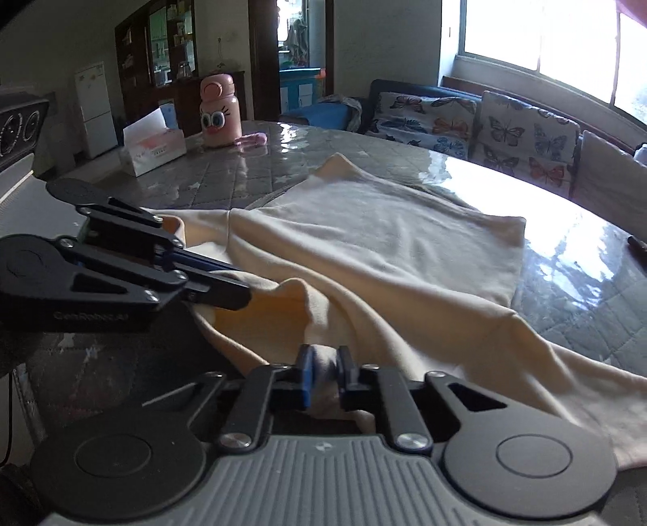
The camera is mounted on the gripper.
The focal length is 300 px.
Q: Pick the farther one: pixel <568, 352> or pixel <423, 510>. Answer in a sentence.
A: Ranking pixel <568, 352> and pixel <423, 510> by depth, the farther comes out as pixel <568, 352>.
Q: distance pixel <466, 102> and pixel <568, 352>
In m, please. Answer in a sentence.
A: Measured in 3D, the distance from pixel <466, 102> to pixel <568, 352> is 1.75m.
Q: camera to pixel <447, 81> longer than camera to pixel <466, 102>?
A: Yes
